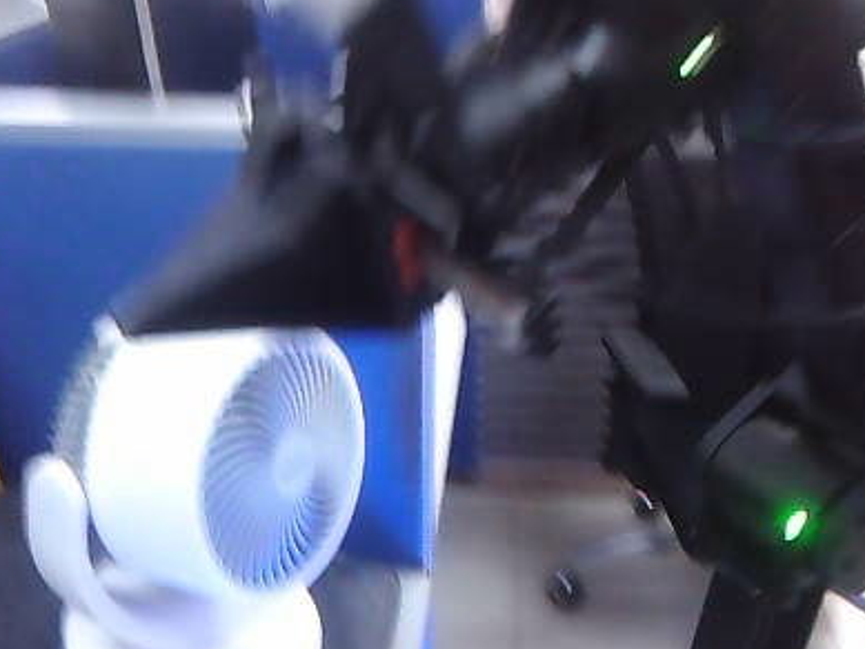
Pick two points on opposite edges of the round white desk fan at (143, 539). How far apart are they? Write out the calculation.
True size ≈ 22.4 cm
Edges: (27, 533), (335, 549)
Size in pixels = √((335 - 27)² + (549 - 533)²) = 308 px
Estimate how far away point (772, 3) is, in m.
0.322
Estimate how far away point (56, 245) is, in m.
0.928
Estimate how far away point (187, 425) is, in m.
0.642
